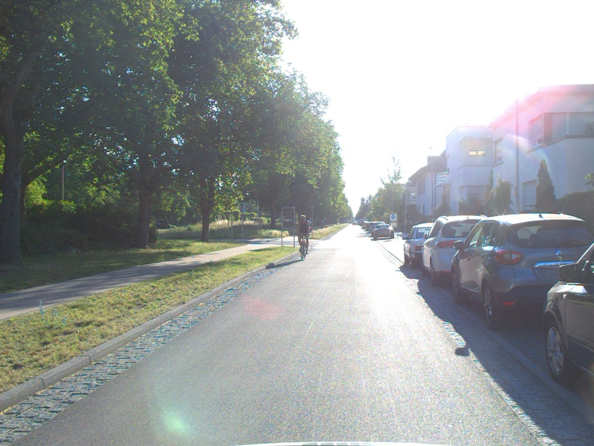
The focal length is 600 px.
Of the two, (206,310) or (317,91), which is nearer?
(206,310)

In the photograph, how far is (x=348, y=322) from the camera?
879 centimetres

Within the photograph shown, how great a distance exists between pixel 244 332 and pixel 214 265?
33.9 ft

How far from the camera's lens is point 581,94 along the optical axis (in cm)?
2926

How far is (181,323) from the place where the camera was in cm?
918

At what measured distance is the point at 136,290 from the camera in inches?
488

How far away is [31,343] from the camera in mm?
7373

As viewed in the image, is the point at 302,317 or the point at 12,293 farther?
the point at 12,293

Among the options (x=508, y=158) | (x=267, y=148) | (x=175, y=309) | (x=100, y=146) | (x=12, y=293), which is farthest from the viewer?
(x=508, y=158)

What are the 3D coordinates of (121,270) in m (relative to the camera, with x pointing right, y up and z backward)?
(-4.74, -1.22, -16.46)

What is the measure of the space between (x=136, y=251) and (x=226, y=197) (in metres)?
13.6

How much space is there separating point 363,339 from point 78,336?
366 centimetres

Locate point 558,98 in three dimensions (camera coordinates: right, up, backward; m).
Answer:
(13.03, 5.92, -29.41)

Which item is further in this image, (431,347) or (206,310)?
(206,310)

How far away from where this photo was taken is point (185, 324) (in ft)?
30.1

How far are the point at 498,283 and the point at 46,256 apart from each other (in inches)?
570

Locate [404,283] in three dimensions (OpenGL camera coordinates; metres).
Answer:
(2.57, -1.37, -14.23)

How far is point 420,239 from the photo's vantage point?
62.3ft

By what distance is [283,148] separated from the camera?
32587 mm

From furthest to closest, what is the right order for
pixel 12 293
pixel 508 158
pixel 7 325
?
pixel 508 158, pixel 12 293, pixel 7 325

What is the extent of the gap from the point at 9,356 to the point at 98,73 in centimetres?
1206

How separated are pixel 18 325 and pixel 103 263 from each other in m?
9.29

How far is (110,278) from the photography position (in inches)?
564
